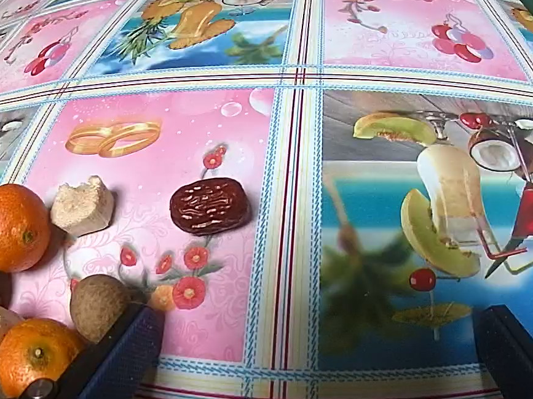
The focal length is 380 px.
### From the camera's view, to reach the brown ball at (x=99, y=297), which way must the dark date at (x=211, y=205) travel horizontally?
left

### Do you think the dark date is narrow enough for the gripper fingers if they open to 2 inches?
yes

